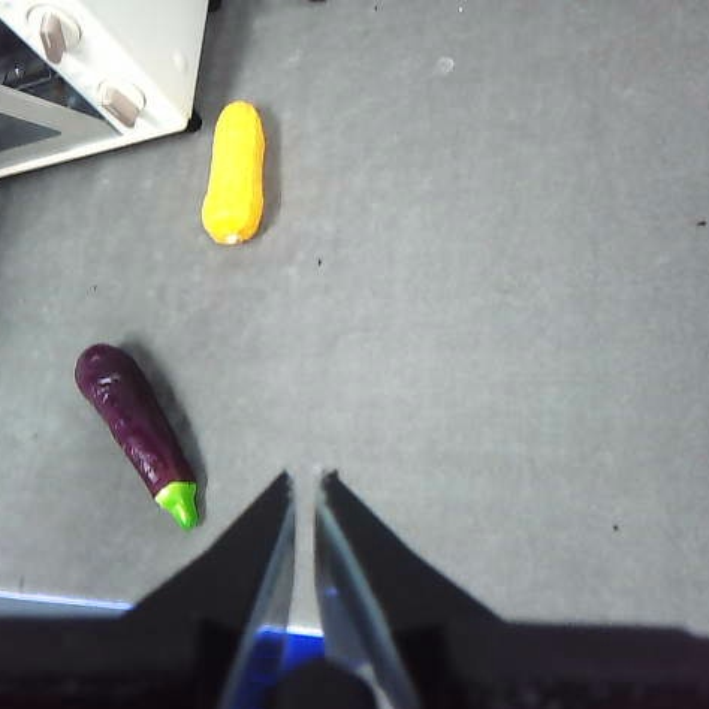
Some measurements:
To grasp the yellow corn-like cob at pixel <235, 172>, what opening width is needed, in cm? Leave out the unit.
4.2

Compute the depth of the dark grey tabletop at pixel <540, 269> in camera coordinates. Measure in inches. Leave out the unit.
17.2

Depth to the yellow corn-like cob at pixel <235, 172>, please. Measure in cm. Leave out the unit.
52.3

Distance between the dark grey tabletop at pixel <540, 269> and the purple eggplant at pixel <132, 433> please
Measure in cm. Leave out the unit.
30.2

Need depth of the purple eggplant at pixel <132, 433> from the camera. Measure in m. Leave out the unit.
0.484

